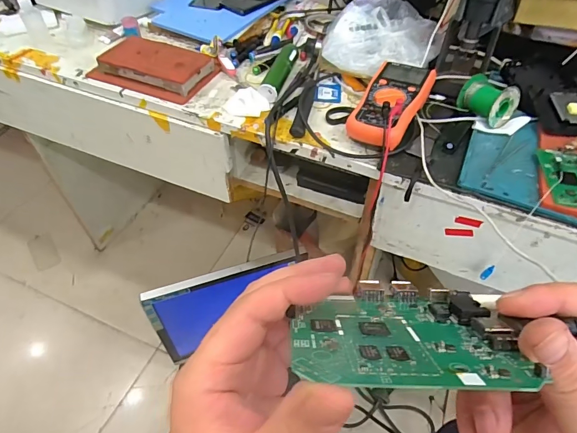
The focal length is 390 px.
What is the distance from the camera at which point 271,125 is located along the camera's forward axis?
609 millimetres

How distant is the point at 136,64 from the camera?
680 mm

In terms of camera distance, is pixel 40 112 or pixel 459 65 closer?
pixel 459 65

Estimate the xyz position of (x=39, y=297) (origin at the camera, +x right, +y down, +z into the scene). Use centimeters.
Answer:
(-82.1, 26.7, 132.7)

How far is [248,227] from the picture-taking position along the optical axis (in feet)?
4.98

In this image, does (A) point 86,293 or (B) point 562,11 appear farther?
(A) point 86,293

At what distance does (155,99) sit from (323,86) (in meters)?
0.29

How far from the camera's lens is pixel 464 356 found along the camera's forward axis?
0.532 ft

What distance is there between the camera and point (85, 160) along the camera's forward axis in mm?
1230

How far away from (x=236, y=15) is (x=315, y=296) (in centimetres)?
81.2

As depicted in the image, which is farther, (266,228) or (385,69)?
(266,228)

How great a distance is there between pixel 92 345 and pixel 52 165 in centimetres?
58.4

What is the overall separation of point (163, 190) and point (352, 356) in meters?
1.53

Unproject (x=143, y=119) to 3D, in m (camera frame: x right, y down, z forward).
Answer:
(-0.252, -0.170, 0.696)

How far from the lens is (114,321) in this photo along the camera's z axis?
4.376 ft

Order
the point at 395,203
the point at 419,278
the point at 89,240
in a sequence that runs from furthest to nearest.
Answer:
the point at 89,240 → the point at 419,278 → the point at 395,203

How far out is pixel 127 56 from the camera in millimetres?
698

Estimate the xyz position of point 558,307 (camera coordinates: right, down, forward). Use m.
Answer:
(0.127, 0.043, 0.181)

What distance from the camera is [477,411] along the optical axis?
19.1 centimetres

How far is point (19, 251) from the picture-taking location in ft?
4.67

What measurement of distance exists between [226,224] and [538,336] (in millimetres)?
1406

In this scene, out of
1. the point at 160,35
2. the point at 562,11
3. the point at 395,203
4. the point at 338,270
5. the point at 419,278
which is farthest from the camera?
the point at 419,278

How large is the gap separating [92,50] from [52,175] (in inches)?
19.73
